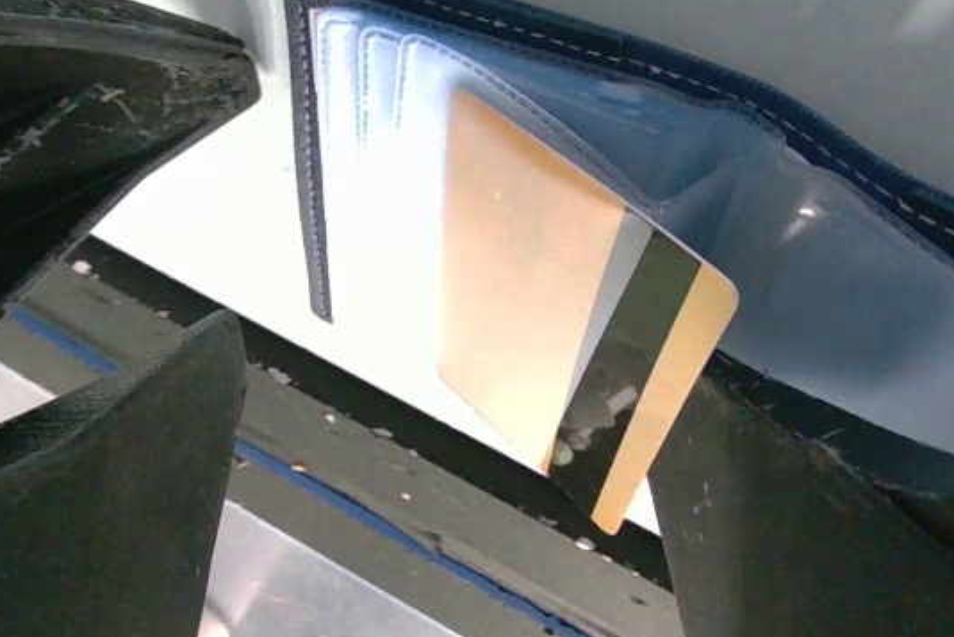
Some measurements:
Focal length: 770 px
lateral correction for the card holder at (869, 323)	Right
